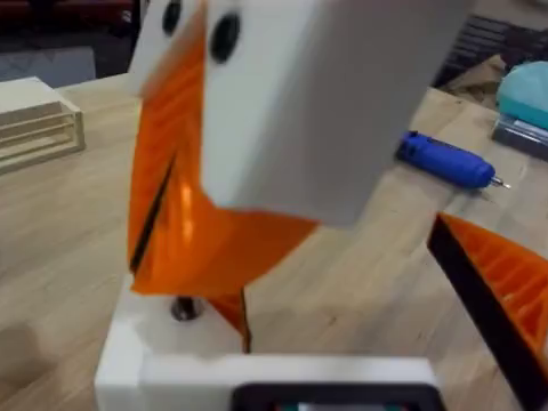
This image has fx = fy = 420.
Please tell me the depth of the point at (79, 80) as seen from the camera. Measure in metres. About 1.485m.
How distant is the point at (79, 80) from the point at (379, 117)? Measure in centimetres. About 164.0cm.
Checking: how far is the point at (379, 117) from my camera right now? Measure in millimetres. About 90mm.
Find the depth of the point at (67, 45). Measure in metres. About 1.448m.
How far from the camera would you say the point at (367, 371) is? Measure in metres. About 0.098m.
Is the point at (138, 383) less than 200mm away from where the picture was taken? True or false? True.
